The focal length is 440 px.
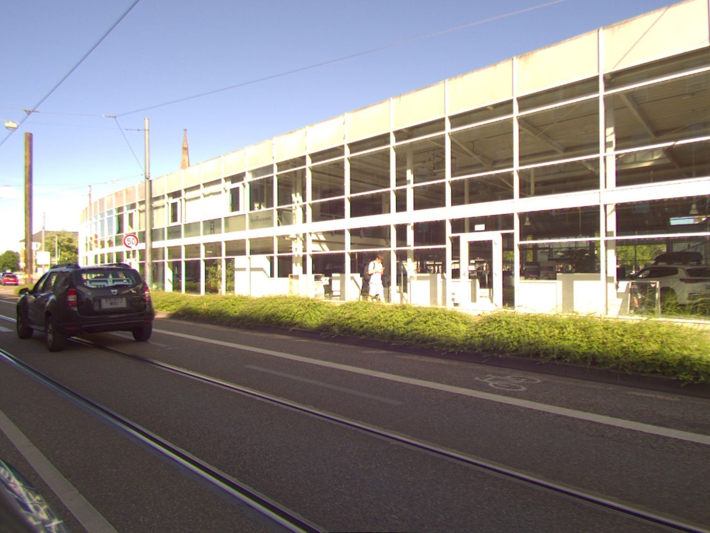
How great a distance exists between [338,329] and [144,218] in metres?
24.2

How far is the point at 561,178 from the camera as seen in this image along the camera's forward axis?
2452cm

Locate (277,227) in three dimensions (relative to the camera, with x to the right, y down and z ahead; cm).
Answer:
(-330, -163, 1909)

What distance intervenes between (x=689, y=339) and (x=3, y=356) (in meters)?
10.8

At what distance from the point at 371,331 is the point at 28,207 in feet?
128

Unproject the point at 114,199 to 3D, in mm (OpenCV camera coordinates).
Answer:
(-17383, -4688, 32612)

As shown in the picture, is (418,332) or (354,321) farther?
(354,321)

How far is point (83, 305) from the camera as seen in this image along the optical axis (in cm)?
779

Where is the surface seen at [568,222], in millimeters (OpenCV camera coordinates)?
(14910, -2986, 30448)

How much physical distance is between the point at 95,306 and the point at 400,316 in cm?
553

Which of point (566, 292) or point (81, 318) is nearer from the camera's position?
point (81, 318)

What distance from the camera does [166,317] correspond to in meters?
8.80

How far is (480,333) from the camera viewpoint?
7.52 meters

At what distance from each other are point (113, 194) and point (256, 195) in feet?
44.1

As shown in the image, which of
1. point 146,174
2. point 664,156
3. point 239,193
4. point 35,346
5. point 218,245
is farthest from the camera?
point 146,174

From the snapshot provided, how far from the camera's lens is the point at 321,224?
683 inches

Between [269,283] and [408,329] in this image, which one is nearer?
[408,329]

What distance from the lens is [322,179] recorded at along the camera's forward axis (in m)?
21.5

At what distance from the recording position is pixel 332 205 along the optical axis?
3094cm

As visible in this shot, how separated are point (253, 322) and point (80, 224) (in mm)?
40202

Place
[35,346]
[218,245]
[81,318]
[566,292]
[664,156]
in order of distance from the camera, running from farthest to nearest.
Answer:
[218,245], [664,156], [566,292], [35,346], [81,318]

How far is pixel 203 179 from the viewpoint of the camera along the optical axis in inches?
937

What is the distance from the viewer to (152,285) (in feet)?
27.7
